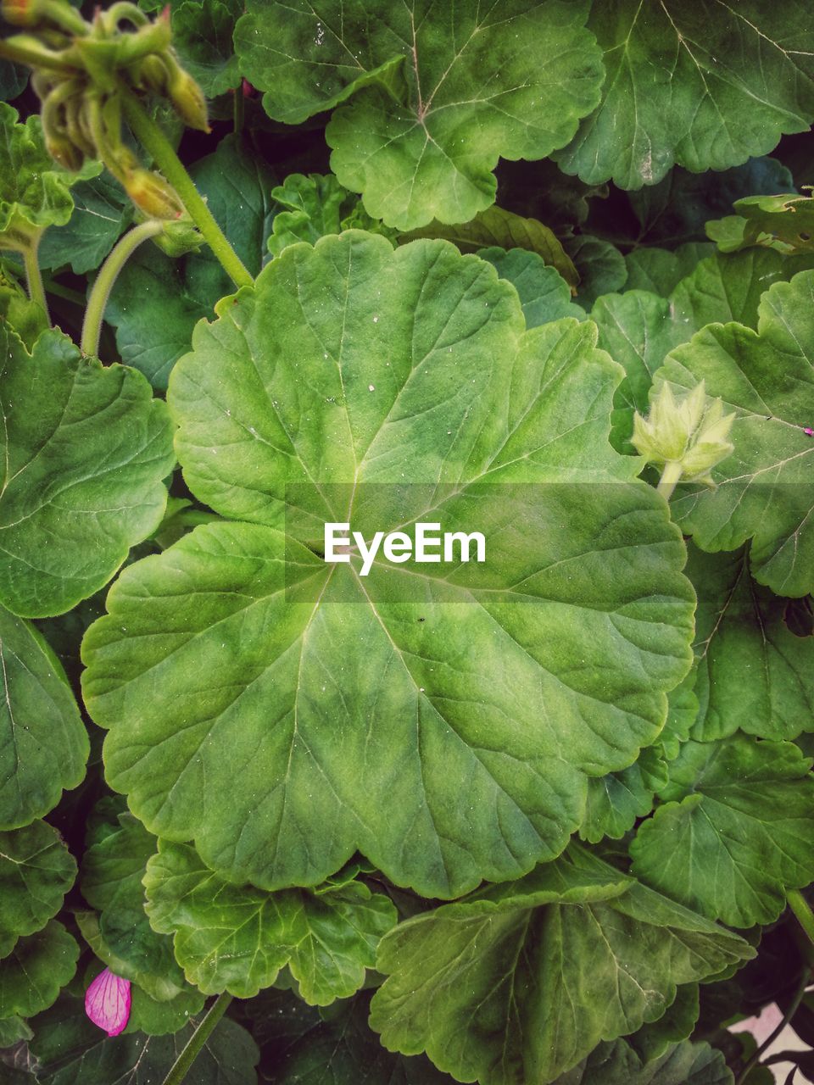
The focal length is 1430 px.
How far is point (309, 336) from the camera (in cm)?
23.9
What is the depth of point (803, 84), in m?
0.278
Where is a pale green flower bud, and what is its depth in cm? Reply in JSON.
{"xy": [684, 435], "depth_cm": 23.3}
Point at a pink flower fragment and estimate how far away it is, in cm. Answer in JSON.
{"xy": [108, 1002], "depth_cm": 28.5}
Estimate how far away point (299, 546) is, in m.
0.242
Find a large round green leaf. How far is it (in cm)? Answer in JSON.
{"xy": [387, 649], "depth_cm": 24.2}
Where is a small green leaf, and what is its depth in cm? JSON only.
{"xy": [264, 930], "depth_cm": 25.5}
